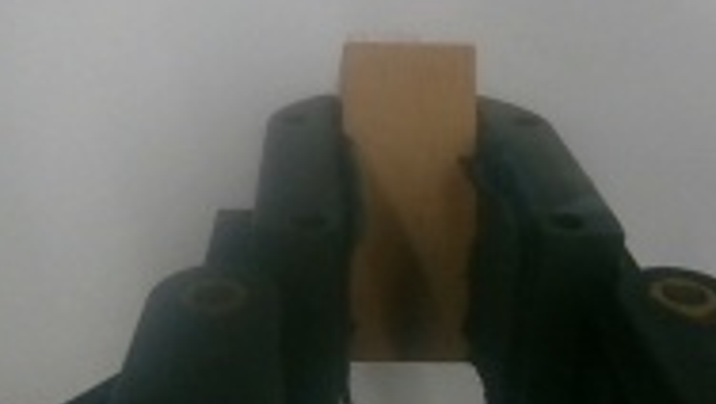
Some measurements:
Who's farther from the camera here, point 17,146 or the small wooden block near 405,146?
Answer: Point 17,146.
